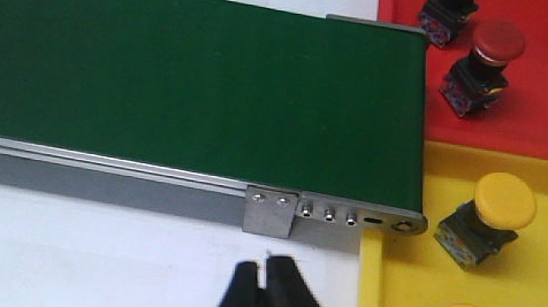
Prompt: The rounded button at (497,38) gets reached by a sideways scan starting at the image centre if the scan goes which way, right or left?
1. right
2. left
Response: 1

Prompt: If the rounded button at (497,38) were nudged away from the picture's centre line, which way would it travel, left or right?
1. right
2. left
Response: 1

